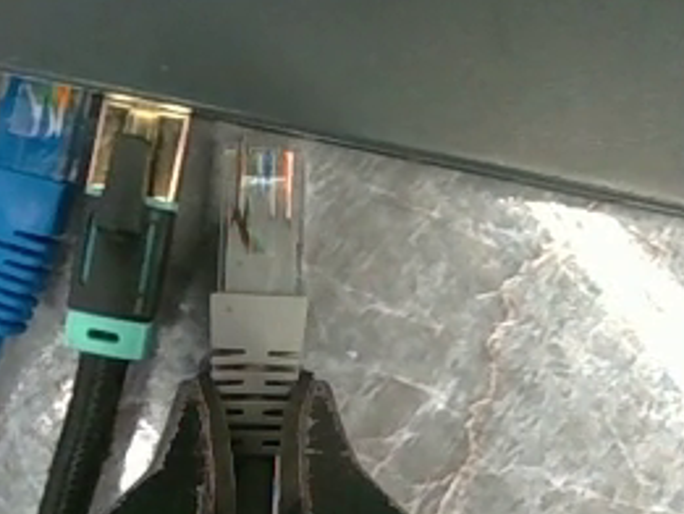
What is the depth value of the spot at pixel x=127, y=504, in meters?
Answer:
0.098 m
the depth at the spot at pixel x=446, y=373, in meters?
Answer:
0.154 m
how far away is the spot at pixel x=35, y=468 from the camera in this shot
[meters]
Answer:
0.152 m
